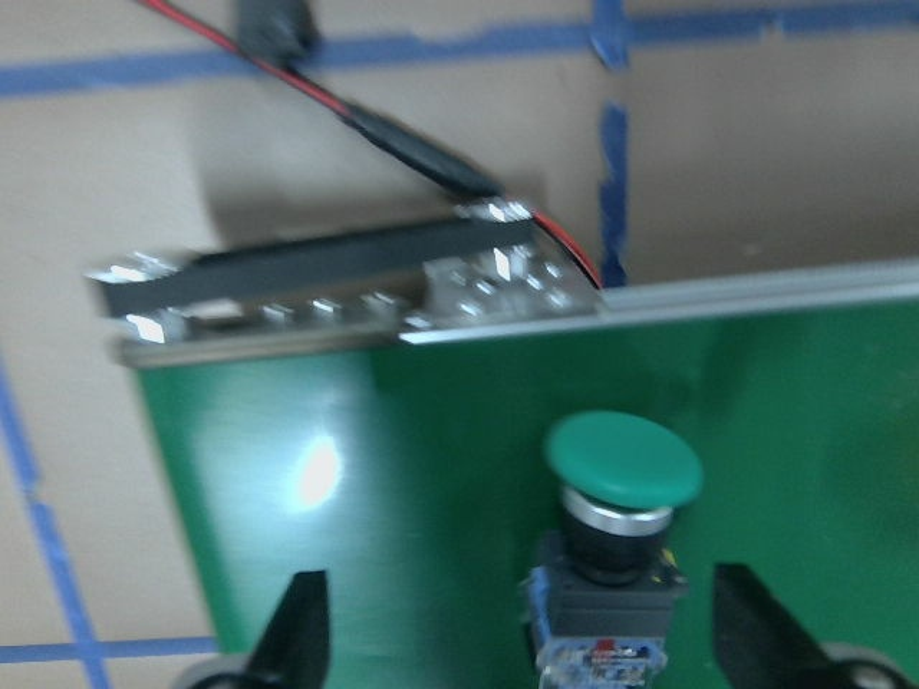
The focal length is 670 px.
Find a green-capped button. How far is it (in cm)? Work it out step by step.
Location: (623, 460)
Edge pixels: (546, 440), (701, 479)
Size in pixels = √((701 - 546)² + (479 - 440)²) = 160 px
Real size ≈ 4.3 cm
Distance = focal length × real size / size in pixels = 670 × 4.3 / 160 = 18.0 cm
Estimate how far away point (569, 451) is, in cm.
18.4
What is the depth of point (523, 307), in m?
0.186
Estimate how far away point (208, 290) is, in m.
0.177
